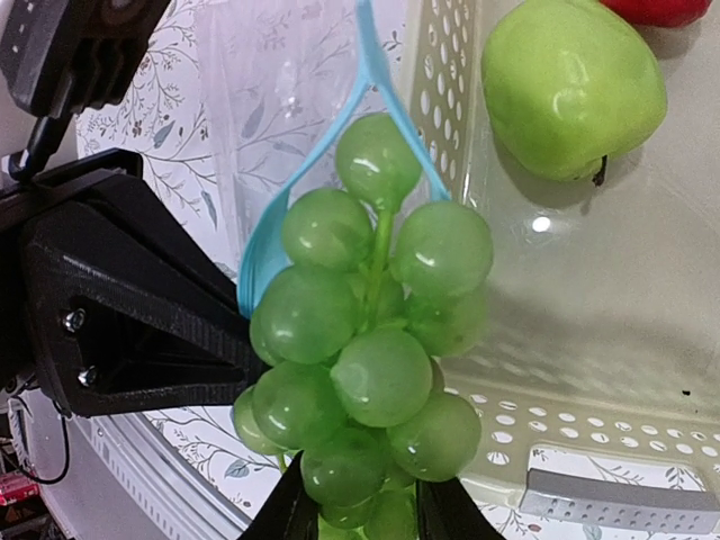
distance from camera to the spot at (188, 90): 282 mm
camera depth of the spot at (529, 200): 178 mm
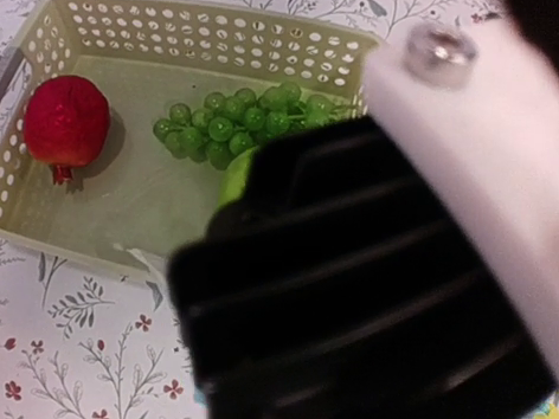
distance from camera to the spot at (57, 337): 271 mm
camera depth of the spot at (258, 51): 318 mm
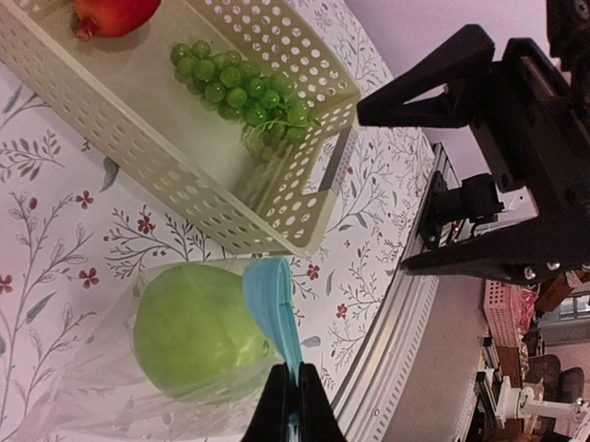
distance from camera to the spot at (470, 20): 481 mm
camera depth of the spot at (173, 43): 255 mm
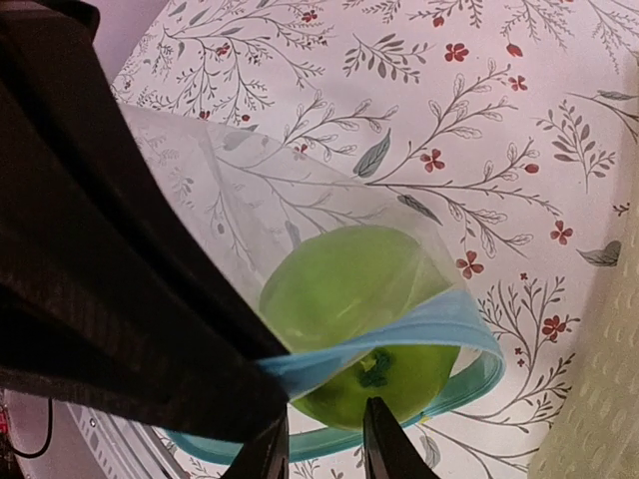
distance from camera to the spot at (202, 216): 249 mm
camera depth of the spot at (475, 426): 151 mm
